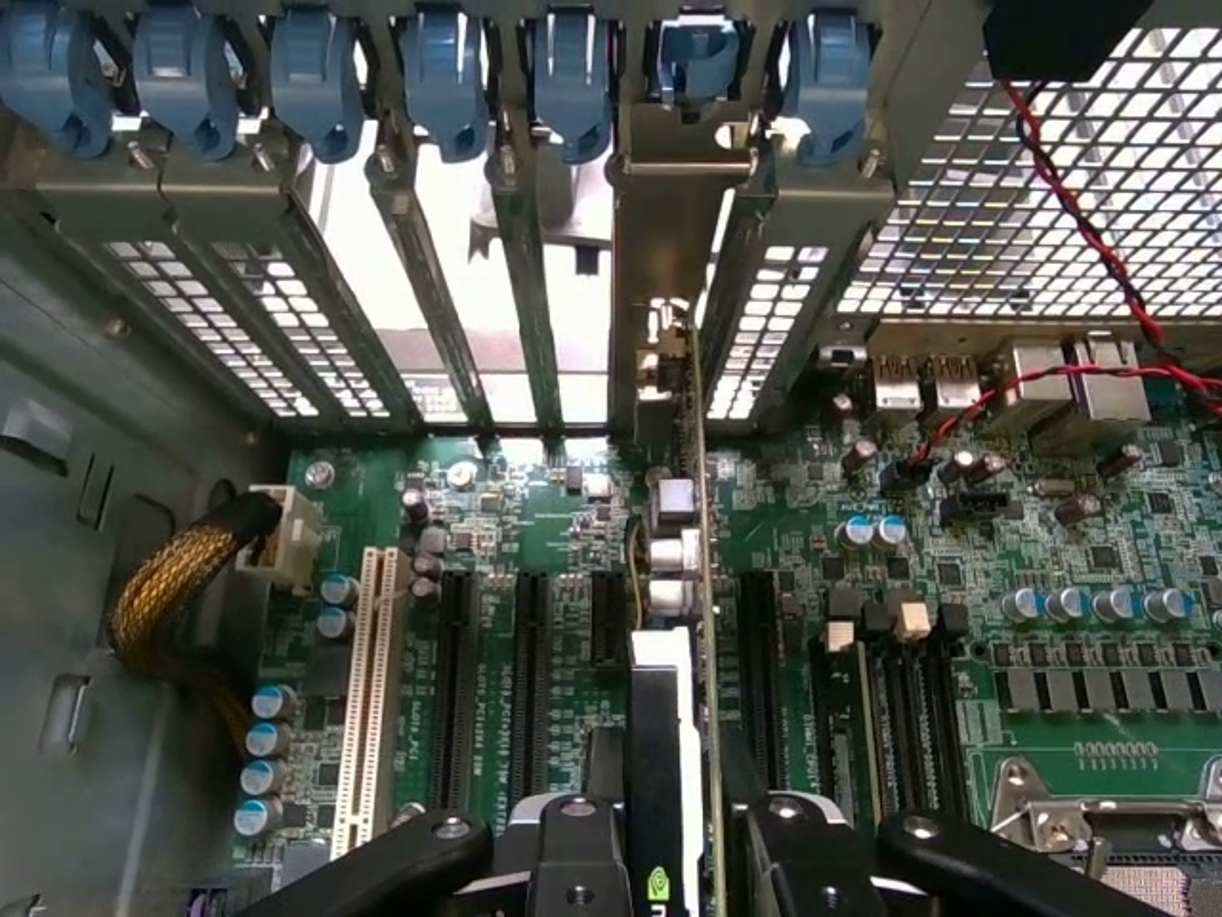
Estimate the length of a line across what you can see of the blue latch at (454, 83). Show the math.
Physical size ≈ 1.2 cm
Opposite edges: (404, 87), (484, 81)
Size in pixels = √((484 − 404)² + (87 − 81)²) = 80 px
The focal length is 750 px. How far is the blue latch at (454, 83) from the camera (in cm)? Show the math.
Distance from the camera = focal length × physical size / size in pixels = 750 × 1.2 / 80 = 11.2 cm
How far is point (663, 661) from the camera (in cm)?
12.2
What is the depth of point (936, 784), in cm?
19.4
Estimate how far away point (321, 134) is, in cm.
11.9
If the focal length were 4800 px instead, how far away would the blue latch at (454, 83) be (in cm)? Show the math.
Distance from the camera = focal length × physical size / size in pixels = 4800 × 1.2 / 80 = 72.0 cm
